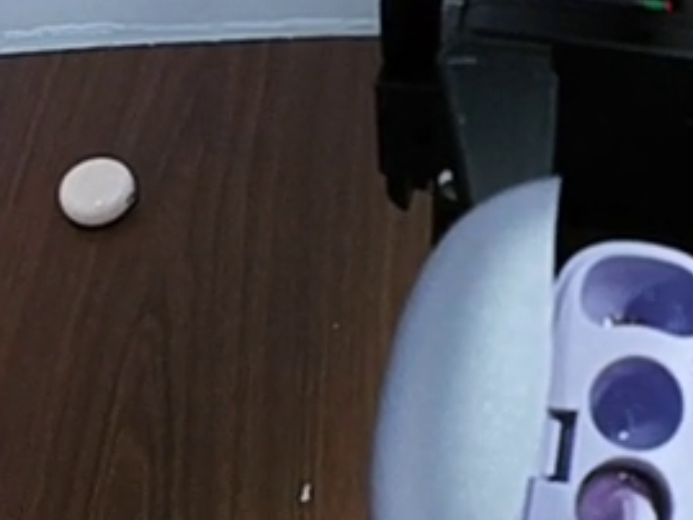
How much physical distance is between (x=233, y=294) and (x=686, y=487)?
41.1 cm

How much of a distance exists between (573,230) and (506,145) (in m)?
0.052

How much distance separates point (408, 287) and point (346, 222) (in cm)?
6.1

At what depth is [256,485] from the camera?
425 mm

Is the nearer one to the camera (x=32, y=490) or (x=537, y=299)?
(x=537, y=299)

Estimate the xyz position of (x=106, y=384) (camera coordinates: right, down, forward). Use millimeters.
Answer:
(-133, 70, 467)

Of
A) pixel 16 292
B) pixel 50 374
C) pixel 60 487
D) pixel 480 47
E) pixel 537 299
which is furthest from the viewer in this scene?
pixel 16 292

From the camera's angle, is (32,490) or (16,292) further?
(16,292)

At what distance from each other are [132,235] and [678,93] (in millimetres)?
433

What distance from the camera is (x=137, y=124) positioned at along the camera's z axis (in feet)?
1.957

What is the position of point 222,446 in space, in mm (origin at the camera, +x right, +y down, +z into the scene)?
(-64, 97, 441)

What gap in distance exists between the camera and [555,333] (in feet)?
0.376

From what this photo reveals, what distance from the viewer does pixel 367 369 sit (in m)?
0.464

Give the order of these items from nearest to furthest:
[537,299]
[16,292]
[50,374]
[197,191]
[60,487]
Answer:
[537,299]
[60,487]
[50,374]
[16,292]
[197,191]

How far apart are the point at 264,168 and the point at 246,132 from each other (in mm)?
38

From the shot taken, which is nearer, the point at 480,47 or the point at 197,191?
the point at 480,47

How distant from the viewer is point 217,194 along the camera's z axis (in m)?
0.551

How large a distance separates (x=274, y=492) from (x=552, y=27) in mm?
327

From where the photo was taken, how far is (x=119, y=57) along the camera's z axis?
0.649 metres

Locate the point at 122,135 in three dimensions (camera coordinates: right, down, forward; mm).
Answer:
(-158, -86, 593)

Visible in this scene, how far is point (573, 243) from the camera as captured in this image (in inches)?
7.06

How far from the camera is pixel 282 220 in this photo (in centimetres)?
53.4

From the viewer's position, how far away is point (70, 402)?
0.461 m
